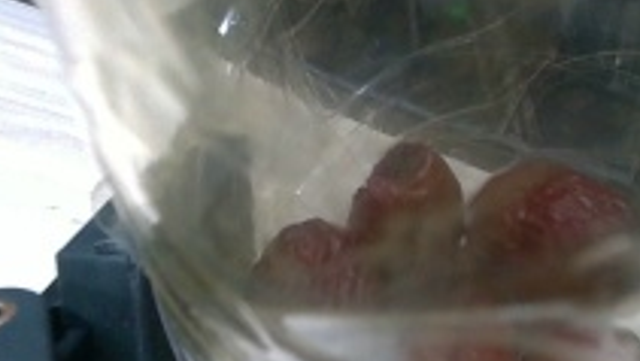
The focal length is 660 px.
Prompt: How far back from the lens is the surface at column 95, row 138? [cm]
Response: About 21.6 cm

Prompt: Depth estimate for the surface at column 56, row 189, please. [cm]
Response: About 20.3 cm

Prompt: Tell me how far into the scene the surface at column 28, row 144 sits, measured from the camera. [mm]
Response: About 216 mm

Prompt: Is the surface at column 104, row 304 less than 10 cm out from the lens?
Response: Yes

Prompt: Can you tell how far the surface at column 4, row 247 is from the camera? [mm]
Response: About 190 mm

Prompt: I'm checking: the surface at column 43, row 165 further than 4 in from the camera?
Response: Yes

